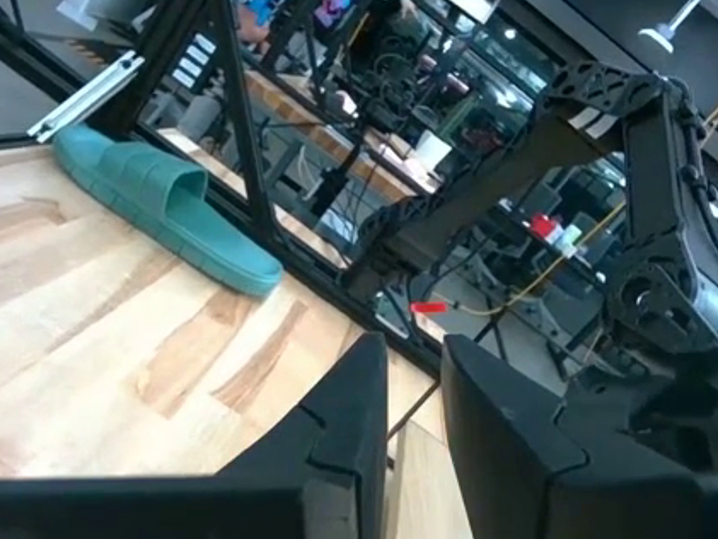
### Camera-to-pixel 550,500 range?
Roughly 2.2 inches from the viewpoint.

### the depth at pixel 500,507?
The camera is 2.9 inches from pixel 500,507.

### What's the distance from my viewpoint to pixel 655,203?
The camera is 13.7 inches from pixel 655,203.

